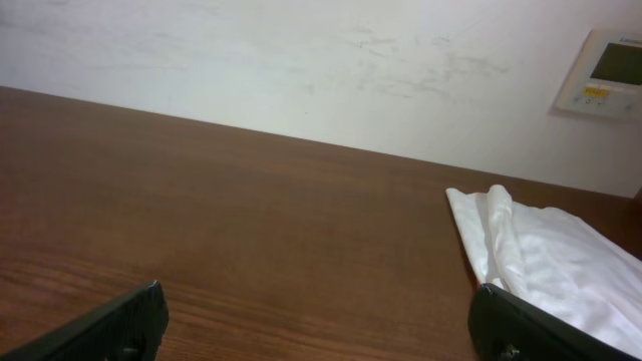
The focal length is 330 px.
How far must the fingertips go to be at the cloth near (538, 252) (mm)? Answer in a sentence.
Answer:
The gap between the jaw tips and the cloth near (538, 252) is about 400 millimeters.
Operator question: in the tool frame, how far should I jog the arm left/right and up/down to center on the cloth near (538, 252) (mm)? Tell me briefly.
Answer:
Move 264 millimeters right and 170 millimeters down.
